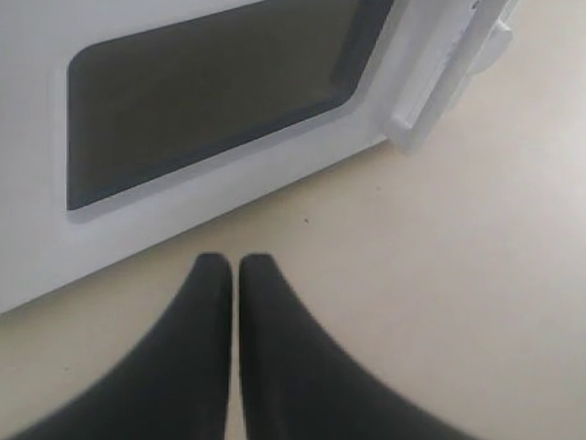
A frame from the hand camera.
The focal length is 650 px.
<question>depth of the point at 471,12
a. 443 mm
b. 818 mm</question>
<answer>a</answer>
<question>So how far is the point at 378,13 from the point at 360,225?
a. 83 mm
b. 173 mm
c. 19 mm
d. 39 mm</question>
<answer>b</answer>
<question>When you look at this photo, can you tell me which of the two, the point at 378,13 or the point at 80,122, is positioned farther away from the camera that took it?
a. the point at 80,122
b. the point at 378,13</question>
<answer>b</answer>
